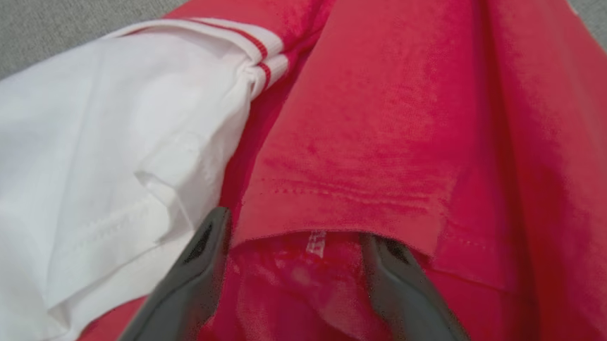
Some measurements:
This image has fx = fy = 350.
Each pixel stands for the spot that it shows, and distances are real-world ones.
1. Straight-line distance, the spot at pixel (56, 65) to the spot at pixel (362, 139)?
I get 10.1 cm.
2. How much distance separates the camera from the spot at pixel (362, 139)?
10.0 cm.
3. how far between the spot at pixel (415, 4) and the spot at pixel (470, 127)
About 4.3 cm apart.
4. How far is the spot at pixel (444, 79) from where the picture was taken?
It's about 11.0 cm away.
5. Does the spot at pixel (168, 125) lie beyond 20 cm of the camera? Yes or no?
no
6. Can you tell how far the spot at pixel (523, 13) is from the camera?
The camera is 10.1 cm from the spot at pixel (523, 13).
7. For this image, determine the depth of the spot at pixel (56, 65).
10.9 cm or so.
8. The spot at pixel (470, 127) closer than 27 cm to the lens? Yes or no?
yes
